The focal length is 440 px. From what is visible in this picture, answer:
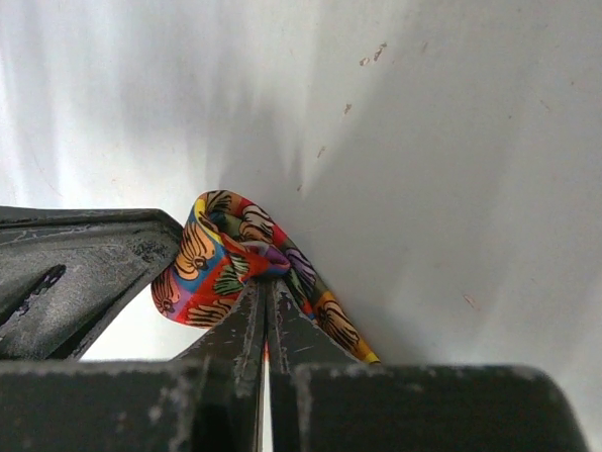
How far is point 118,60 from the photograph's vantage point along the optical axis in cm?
18.3

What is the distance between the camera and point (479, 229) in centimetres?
10.4

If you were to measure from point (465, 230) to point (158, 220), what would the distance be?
89mm

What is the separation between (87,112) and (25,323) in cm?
12.4

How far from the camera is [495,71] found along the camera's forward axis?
0.093 m

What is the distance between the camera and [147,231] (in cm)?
13.1

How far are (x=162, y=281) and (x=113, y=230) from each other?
2.4 centimetres

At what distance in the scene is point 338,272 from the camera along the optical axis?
0.134m

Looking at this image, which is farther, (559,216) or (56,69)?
(56,69)

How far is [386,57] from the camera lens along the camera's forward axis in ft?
0.352

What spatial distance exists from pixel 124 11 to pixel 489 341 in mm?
175

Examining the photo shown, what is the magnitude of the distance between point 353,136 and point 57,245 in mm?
90

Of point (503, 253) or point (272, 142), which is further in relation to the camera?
point (272, 142)

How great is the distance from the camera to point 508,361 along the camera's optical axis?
0.107 metres

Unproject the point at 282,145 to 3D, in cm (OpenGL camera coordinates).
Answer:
(-0.6, 2.5, -13.6)

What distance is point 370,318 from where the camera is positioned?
131mm

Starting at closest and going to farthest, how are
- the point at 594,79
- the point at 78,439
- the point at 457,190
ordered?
the point at 78,439 → the point at 594,79 → the point at 457,190

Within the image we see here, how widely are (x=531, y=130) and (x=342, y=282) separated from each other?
0.065 metres

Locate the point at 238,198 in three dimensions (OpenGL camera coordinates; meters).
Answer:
(-0.021, 0.009, -0.147)

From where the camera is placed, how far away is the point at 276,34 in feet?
0.415

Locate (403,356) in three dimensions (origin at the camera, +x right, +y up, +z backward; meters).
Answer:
(0.029, -0.037, -0.126)

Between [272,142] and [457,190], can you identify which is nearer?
[457,190]

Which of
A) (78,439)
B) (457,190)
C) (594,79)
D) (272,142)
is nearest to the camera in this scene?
(78,439)
